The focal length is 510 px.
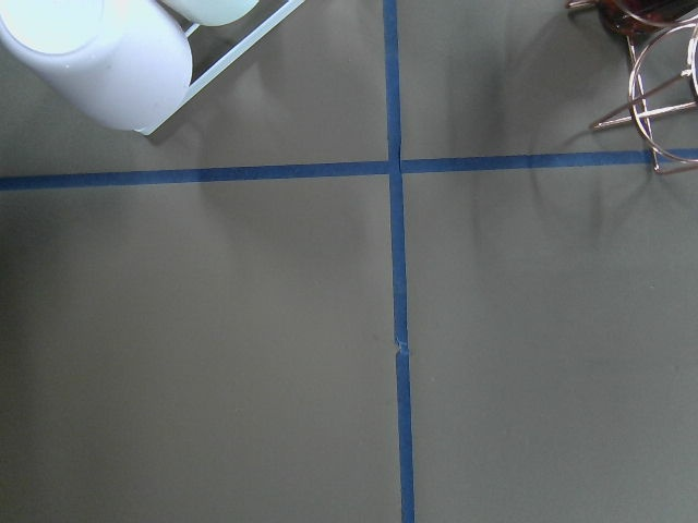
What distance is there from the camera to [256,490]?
388 millimetres

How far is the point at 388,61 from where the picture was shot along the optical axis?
372 millimetres

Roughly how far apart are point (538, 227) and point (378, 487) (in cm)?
23.1

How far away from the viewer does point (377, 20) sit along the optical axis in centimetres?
37.1

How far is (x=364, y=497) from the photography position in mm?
387

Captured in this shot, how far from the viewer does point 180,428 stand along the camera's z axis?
38.6 cm

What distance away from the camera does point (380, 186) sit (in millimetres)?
377

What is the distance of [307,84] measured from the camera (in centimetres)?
37.4

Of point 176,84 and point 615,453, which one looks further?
point 615,453

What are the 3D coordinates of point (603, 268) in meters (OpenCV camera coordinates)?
(0.190, 0.004, 0.378)

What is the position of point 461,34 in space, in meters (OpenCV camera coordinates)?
(0.083, -0.168, 0.371)

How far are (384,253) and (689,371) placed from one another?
0.247 m

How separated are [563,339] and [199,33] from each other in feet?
1.159

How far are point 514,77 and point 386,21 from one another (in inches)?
4.03

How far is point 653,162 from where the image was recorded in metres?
0.373

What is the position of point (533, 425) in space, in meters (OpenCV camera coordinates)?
(0.140, 0.123, 0.384)

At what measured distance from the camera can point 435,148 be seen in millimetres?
375

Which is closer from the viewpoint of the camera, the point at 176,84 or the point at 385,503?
the point at 176,84

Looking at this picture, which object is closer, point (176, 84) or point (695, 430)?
point (176, 84)

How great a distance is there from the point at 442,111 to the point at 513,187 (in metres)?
0.077

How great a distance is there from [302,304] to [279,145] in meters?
0.120
